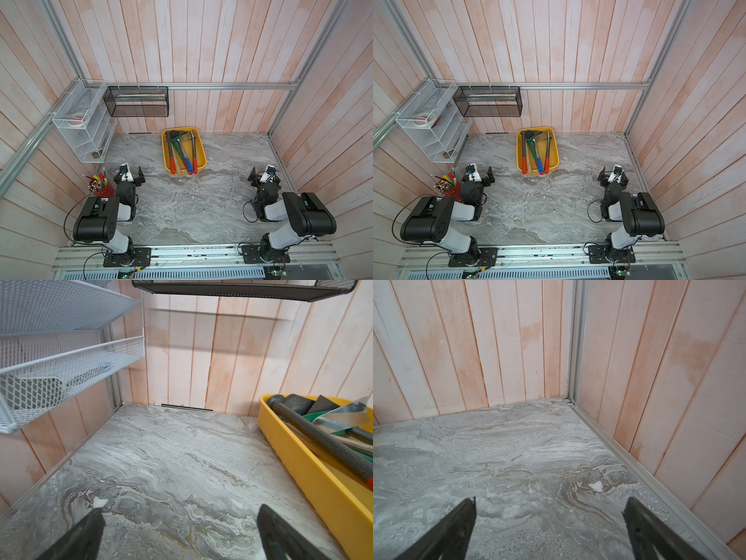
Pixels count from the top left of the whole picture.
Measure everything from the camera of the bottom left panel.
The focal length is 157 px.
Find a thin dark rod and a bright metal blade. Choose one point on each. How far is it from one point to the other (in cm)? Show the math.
Thin dark rod: at (185, 407), depth: about 48.0 cm
Bright metal blade: at (352, 412), depth: about 33.5 cm
Gap in the image plane: about 35.5 cm
Depth gap = 48.0 - 33.5 = 14.5 cm
Distance = sqrt(gap in the image plane^2 + depth gap^2) = sqrt(35.5^2 + 14.5^2) = 38.3 cm
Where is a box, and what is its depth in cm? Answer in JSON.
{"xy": [299, 474], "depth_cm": 24.4}
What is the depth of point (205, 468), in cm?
28.7
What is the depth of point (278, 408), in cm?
34.2
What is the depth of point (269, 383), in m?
0.440
